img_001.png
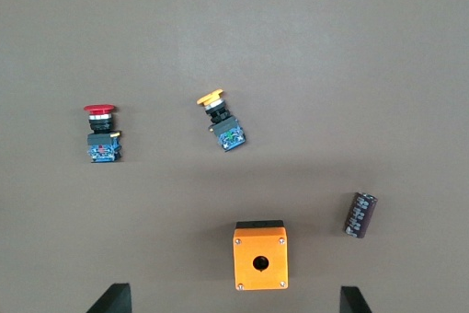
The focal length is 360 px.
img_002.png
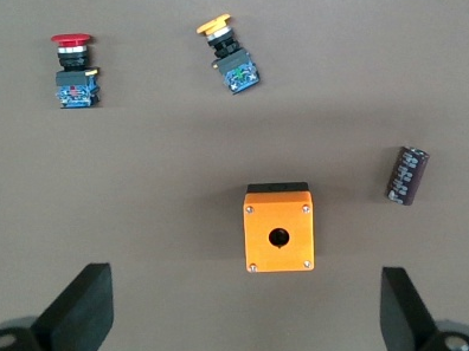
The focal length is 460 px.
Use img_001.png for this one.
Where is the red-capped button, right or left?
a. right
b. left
b.
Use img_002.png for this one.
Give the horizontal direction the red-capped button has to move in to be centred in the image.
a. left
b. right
b.
